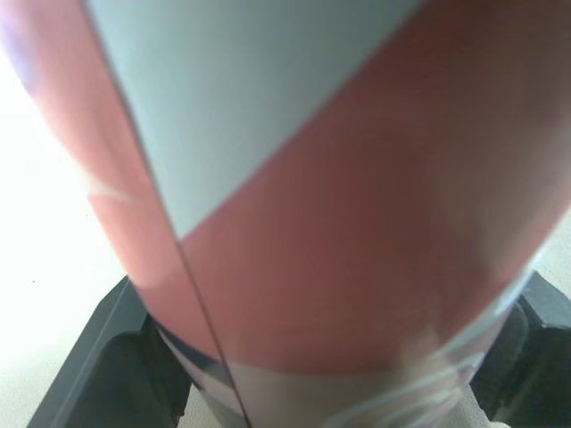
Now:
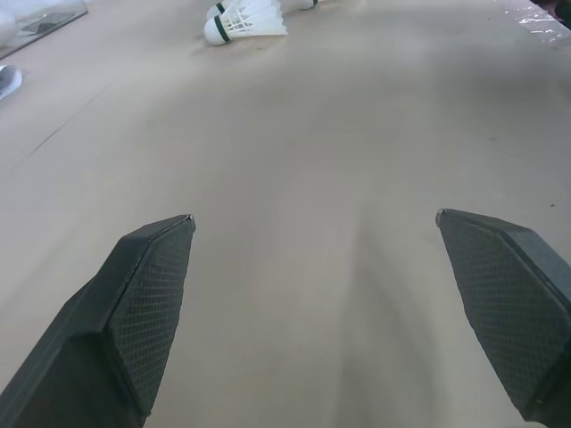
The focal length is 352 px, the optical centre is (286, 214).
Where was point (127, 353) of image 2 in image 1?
on the gripper
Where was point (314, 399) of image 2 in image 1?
out of view
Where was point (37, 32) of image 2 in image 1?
out of view
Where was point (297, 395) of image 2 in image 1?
out of view
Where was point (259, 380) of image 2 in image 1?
out of view
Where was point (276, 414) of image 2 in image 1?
out of view
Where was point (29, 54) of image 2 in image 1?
out of view
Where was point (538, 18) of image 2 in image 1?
out of view
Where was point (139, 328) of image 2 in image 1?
on the gripper
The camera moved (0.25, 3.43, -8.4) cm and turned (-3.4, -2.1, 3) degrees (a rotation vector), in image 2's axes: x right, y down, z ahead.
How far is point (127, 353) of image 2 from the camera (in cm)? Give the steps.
Match in image 1: it moves with the camera, so can't triangulate
Depth ≈ 6.1 cm
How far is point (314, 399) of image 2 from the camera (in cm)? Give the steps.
Match in image 1: out of view, so can't triangulate
Depth ≈ 10.5 cm
